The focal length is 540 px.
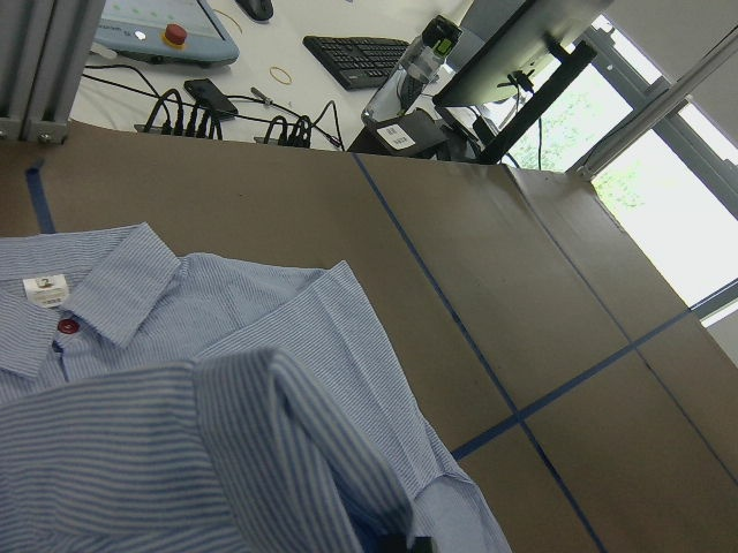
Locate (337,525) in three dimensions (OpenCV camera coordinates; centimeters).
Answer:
(-1.0, 7.3, 15.9)

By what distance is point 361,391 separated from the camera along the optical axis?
479 millimetres

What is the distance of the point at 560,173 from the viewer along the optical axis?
4.042 ft

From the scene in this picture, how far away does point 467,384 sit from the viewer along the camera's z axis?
1.887 feet

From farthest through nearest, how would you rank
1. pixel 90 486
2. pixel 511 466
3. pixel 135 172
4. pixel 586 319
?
1. pixel 586 319
2. pixel 511 466
3. pixel 135 172
4. pixel 90 486

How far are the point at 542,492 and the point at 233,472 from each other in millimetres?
452

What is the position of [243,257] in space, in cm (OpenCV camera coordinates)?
(-11.7, -2.1, 49.9)

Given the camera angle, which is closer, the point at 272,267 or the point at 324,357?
the point at 324,357

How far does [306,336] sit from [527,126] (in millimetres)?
808

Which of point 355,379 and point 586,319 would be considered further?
point 586,319

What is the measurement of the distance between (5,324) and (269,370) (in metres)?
0.264

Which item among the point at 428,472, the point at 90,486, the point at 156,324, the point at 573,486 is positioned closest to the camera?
the point at 90,486

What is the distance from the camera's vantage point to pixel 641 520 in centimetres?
60.9

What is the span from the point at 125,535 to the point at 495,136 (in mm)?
1135

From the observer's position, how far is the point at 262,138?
0.790 meters

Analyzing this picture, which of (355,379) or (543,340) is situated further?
(543,340)

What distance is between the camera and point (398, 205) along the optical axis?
2.356 feet

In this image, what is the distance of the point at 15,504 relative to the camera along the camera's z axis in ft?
0.645

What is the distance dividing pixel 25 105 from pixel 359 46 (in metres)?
0.930

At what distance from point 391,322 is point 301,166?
221 mm

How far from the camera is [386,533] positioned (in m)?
0.165

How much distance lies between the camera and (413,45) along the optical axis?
0.950m

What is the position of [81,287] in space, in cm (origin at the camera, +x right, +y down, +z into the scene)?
(-20.6, 0.6, 38.3)
